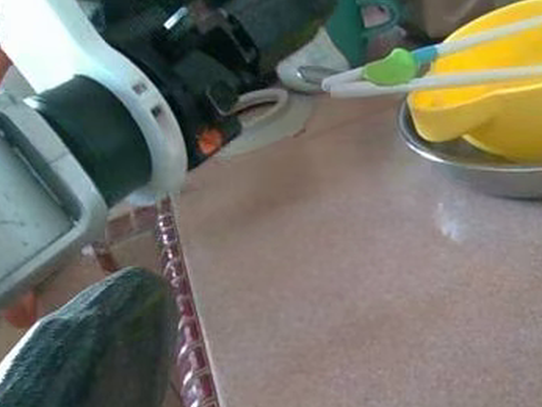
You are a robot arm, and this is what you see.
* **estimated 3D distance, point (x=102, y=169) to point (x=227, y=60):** 72 mm
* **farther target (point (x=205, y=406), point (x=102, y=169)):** point (x=205, y=406)
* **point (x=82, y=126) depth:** 216 mm
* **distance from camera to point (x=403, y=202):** 334 mm
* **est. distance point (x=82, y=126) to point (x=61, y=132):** 7 mm
